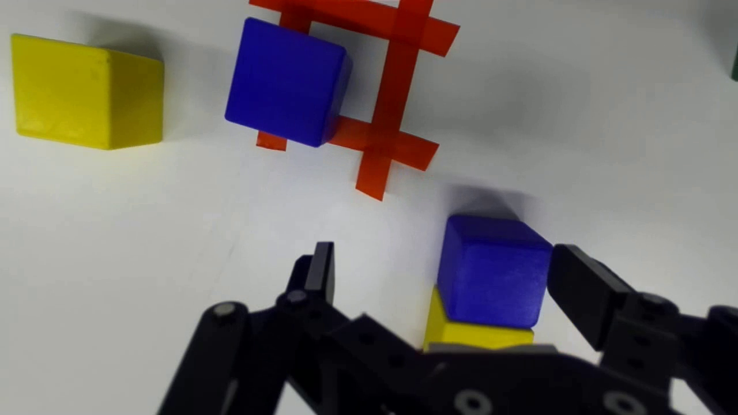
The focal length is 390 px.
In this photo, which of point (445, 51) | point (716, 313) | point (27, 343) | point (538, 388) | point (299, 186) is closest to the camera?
point (538, 388)

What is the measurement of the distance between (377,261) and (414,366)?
180 millimetres

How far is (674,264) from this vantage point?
25.4 centimetres

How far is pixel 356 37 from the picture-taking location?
0.230 meters

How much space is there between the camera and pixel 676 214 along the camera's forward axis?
0.246 metres

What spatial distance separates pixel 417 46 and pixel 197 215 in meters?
0.175

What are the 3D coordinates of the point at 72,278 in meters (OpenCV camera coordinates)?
(-0.203, 0.050, 0.275)

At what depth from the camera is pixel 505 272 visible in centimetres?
20.7

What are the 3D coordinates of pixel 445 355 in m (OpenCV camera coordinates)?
(0.018, 0.032, 0.085)

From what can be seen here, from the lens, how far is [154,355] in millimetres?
287

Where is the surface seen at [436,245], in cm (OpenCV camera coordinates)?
(4.8, 2.5, 25.8)

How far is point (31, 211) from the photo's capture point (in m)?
0.265

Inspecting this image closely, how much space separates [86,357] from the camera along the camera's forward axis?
0.290 meters

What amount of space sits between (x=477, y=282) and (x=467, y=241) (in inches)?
0.91

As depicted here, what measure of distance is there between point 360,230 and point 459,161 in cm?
7.7

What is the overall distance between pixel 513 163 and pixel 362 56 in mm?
112

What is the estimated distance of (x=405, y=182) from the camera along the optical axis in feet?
0.816

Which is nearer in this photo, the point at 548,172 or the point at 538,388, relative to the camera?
the point at 538,388

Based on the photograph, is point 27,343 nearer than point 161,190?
No

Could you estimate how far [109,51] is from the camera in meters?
0.191

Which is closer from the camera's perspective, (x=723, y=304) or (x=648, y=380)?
(x=648, y=380)

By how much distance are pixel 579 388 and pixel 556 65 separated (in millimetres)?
205

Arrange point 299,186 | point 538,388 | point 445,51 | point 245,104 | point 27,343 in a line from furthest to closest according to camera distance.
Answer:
point 27,343 > point 299,186 > point 445,51 > point 245,104 > point 538,388
